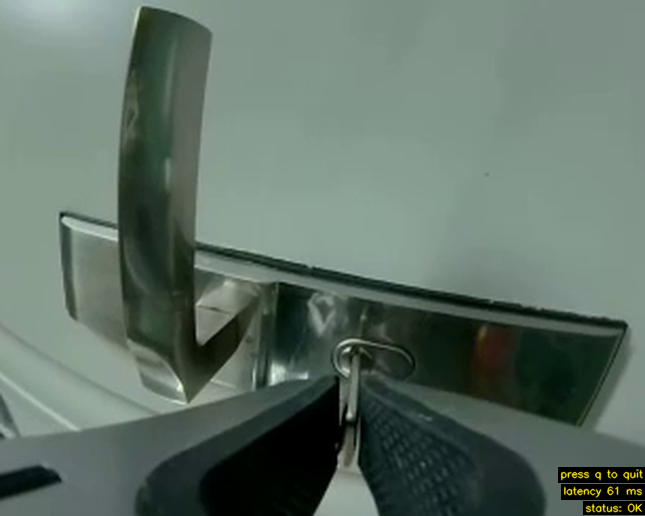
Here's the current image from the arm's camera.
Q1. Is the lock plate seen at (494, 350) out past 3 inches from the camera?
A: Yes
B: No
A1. A

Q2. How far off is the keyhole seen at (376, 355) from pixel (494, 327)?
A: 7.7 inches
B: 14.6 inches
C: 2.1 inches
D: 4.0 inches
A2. C

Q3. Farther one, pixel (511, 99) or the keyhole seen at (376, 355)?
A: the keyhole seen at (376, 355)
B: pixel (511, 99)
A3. A

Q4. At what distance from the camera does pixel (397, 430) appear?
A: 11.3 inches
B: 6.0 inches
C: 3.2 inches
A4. C

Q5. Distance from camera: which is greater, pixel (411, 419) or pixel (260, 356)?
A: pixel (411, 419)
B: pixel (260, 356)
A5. B

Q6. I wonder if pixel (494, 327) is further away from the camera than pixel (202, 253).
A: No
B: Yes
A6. A

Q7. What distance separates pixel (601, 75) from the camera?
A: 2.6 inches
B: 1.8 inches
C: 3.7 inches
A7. C

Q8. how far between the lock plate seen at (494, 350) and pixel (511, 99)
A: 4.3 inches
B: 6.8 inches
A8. A

